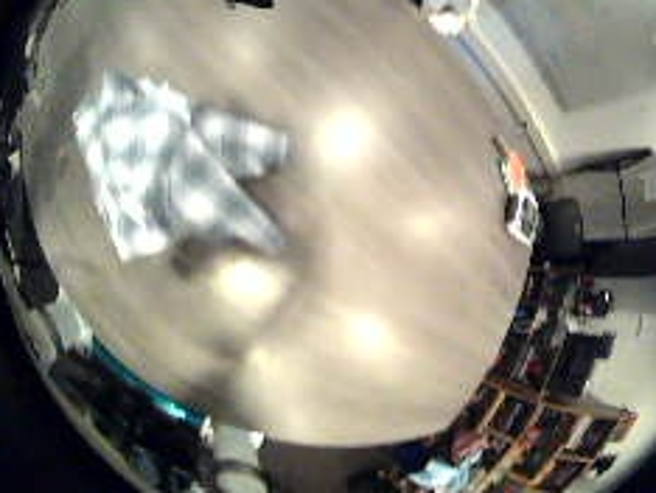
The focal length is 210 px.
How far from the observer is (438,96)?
1.316ft

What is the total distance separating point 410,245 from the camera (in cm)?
40.6

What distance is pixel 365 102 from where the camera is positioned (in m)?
0.349

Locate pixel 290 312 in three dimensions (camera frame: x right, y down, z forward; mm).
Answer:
(-62, 108, 352)

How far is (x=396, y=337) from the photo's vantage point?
0.417m

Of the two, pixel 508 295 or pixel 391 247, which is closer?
pixel 391 247

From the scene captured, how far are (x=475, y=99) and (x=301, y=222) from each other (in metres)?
0.662

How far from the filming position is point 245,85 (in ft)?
0.937

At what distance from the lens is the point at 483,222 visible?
0.477m

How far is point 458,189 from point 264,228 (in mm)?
448

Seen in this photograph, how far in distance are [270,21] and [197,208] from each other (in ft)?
1.339

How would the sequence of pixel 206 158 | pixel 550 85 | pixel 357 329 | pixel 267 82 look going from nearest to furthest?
1. pixel 206 158
2. pixel 267 82
3. pixel 357 329
4. pixel 550 85

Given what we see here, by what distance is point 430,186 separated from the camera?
41.0 centimetres

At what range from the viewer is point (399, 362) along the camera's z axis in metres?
0.426

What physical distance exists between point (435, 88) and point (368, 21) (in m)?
0.262

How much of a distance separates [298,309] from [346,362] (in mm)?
143

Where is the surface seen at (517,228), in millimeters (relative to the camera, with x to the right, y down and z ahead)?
(563, -17, 482)

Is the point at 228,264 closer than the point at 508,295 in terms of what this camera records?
Yes

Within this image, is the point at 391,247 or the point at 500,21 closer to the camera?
the point at 391,247

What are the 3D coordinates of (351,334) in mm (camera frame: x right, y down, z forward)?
(38, 163, 387)

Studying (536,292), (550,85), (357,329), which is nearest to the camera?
(357,329)

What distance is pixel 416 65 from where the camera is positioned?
373mm

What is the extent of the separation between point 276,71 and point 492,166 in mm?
641
